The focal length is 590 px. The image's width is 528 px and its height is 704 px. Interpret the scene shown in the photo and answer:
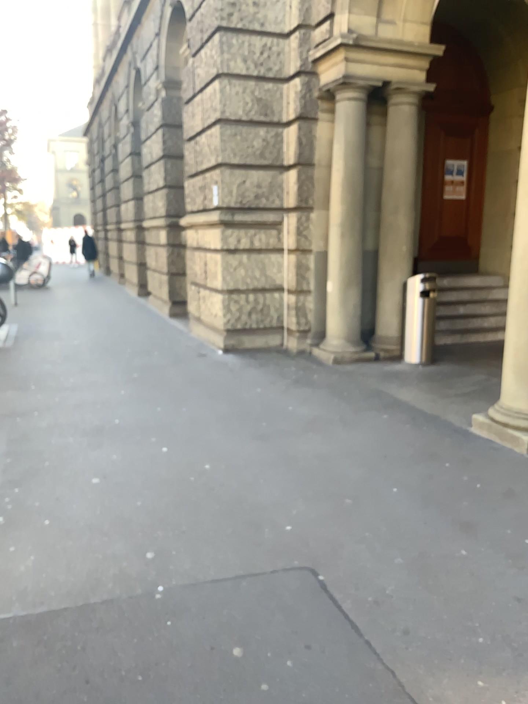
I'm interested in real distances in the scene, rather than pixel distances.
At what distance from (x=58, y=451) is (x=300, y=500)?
177cm

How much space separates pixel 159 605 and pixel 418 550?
1271 millimetres

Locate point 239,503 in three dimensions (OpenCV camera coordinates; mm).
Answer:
(-135, 905, 3371)

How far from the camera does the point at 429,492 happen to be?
11.5 feet

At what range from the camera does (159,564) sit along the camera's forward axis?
276cm

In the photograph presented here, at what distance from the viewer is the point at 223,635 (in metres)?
2.27

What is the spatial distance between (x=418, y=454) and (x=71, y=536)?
2323 millimetres

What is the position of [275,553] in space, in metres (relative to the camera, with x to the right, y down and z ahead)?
(0.06, 1.01, 2.87)

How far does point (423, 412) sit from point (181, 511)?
2458 millimetres

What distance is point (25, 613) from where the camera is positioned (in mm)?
2385

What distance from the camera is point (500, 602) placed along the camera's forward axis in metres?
2.51

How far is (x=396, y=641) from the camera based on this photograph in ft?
7.46

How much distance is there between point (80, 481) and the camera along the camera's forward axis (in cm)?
361

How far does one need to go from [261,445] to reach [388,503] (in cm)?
115

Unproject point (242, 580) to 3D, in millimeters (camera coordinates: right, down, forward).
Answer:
(-93, 1053, 2641)

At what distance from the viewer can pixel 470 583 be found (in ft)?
8.65

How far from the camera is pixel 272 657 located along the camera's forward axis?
2166 millimetres
